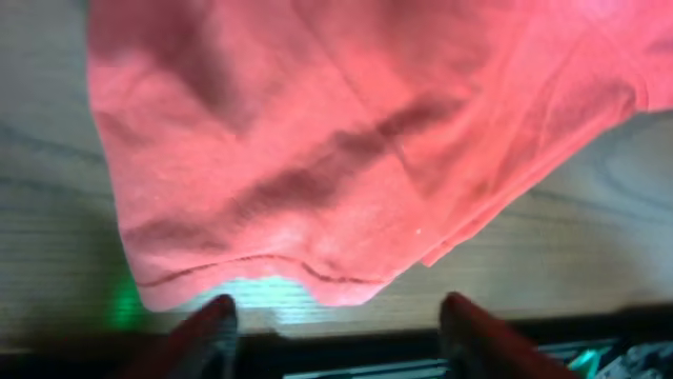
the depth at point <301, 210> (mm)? Approximately 151 mm.
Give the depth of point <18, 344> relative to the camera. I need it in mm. Approximately 168 mm.
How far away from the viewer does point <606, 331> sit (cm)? Approximately 29.8 cm.
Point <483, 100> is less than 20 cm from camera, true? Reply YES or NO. YES.
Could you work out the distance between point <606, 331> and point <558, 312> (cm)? Approximately 6.2 cm.
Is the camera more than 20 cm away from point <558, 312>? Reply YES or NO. YES.
